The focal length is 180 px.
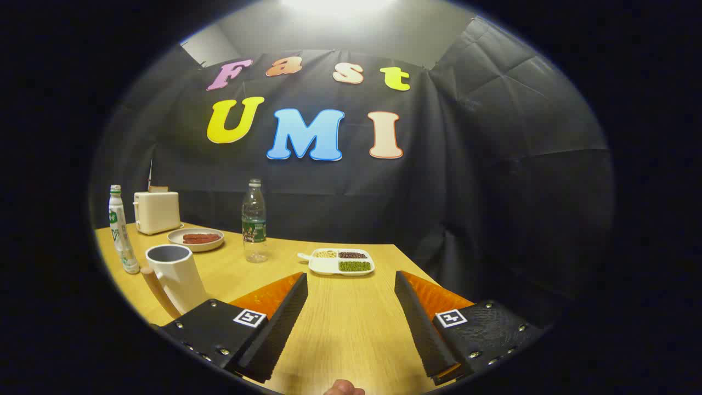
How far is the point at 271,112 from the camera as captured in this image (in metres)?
0.726

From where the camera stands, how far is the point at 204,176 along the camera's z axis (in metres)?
0.657

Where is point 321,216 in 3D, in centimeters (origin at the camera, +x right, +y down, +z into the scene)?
(-15.6, 6.1, 79.3)

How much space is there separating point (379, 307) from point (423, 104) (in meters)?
1.085

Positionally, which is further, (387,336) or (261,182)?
(261,182)

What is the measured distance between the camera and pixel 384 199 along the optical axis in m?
0.844

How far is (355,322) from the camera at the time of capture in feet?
0.645

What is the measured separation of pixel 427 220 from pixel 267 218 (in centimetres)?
76.5

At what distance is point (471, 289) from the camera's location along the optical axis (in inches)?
23.49

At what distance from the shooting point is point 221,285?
0.223 m

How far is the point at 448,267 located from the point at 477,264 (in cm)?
16.3

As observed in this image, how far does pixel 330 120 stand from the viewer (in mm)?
788

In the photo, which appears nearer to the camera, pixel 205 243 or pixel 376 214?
pixel 205 243

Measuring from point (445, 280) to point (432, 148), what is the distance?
0.766 metres

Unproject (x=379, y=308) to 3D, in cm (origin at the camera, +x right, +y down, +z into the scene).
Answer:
(3.7, 18.5, 23.5)

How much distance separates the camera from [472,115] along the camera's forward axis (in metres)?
0.643

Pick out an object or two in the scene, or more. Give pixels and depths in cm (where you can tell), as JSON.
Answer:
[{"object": "white cup", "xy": [174, 274]}, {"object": "wooden counter", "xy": [340, 328], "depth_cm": 17.9}, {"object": "white divided tray", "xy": [340, 261], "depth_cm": 38.2}, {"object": "cream toaster", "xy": [156, 212]}, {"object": "green cap", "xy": [115, 190]}, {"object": "clear bottle", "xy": [254, 219]}]
